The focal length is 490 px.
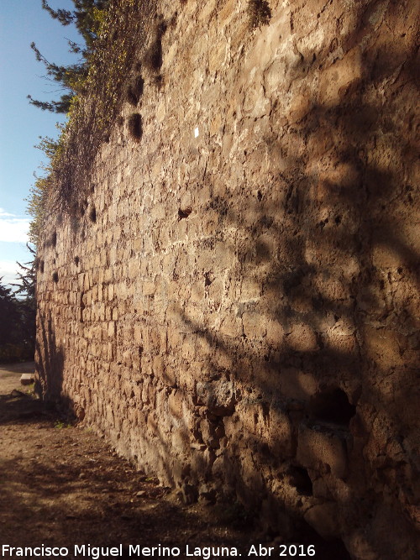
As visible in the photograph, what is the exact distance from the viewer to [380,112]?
1.94 m

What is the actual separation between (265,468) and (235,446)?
28 centimetres

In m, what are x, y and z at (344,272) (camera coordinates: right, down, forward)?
(0.57, -0.03, 2.07)

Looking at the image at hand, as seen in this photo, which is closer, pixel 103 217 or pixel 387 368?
pixel 387 368

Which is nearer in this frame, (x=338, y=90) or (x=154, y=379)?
(x=338, y=90)

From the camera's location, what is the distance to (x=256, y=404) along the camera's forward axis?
8.48 ft

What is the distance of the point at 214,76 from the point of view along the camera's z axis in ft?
10.3

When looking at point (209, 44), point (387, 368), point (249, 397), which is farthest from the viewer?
point (209, 44)

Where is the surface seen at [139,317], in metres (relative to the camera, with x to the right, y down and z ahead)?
(-0.59, 0.32, 4.10)

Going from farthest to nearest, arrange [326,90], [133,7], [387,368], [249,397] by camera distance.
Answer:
[133,7] > [249,397] > [326,90] > [387,368]

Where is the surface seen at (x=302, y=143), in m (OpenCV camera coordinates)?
(0.45, -0.66, 2.35)

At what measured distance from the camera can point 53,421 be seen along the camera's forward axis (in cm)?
608

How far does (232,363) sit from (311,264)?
33.2 inches

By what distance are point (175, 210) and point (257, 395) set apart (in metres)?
1.55

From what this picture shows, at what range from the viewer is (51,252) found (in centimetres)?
783

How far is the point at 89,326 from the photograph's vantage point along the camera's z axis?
556cm

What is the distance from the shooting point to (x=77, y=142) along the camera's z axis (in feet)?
21.3

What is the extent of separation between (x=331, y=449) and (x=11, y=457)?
343 cm

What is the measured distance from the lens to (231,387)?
9.17 feet

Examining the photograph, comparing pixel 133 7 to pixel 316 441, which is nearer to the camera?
pixel 316 441

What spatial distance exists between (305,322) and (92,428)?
3.63m

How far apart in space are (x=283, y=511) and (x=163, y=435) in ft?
4.59

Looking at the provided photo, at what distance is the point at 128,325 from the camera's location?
14.2 ft
